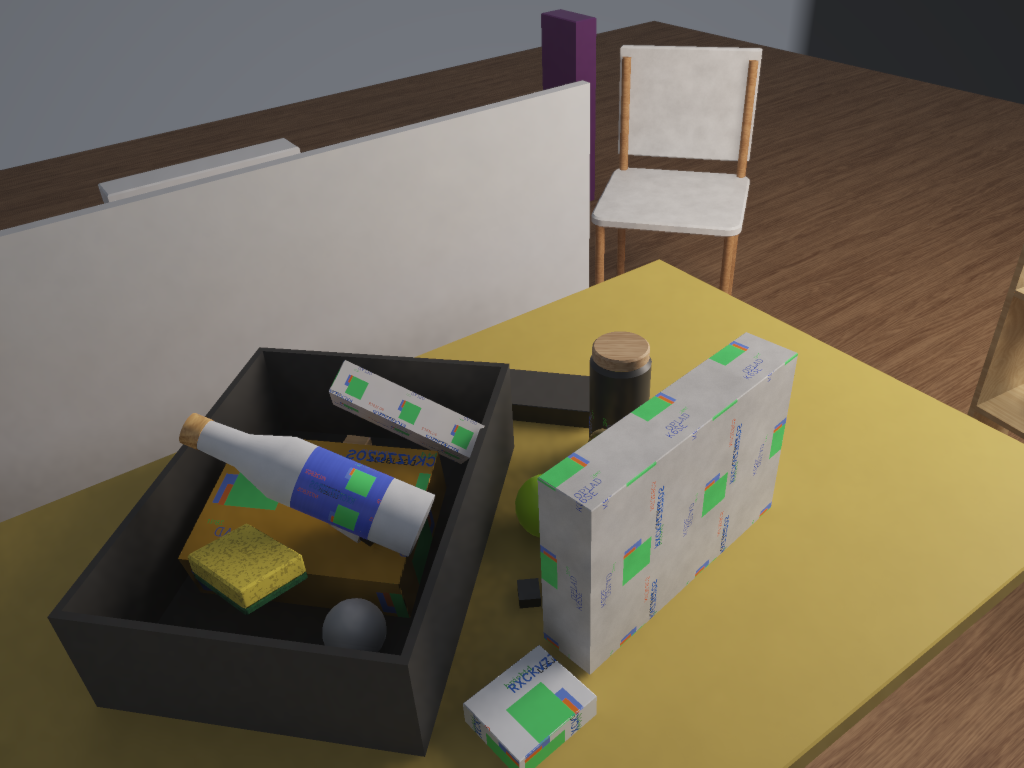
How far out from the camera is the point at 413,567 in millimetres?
801

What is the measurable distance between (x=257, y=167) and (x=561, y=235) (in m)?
0.566

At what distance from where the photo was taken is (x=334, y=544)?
793mm

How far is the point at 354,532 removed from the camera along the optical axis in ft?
2.464

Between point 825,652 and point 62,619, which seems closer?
point 62,619

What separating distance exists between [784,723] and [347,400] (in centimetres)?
48.7

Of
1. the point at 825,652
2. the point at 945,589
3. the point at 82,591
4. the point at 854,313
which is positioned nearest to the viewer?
the point at 82,591

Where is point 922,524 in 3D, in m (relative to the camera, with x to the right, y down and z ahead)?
(0.425, 0.146, 0.874)

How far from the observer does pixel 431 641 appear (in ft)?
2.244

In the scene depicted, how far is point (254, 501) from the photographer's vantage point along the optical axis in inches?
32.92

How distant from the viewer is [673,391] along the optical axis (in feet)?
2.458

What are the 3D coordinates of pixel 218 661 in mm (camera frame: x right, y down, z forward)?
(-231, 219, 665)

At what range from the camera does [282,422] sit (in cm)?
104.6

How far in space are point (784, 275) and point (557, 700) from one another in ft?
8.797

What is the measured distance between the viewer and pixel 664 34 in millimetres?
6130

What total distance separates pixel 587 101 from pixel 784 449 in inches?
28.08

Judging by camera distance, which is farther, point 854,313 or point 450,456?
point 854,313

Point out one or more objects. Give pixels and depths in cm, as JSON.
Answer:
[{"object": "box", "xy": [660, 497], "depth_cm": 70.4}]
